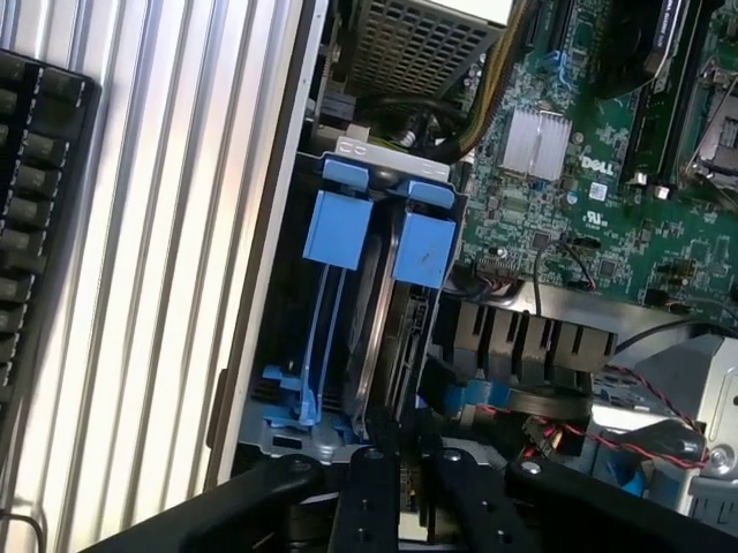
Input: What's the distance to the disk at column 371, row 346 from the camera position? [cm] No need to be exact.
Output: 18 centimetres.
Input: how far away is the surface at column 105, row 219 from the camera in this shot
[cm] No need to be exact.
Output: 31 centimetres.
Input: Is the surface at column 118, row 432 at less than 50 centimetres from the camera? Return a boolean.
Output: True
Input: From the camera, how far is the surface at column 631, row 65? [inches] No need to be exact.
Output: 11 inches.
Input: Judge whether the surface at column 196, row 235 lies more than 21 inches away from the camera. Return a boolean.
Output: False
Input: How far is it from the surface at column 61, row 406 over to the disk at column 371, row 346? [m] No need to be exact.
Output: 0.26 metres.
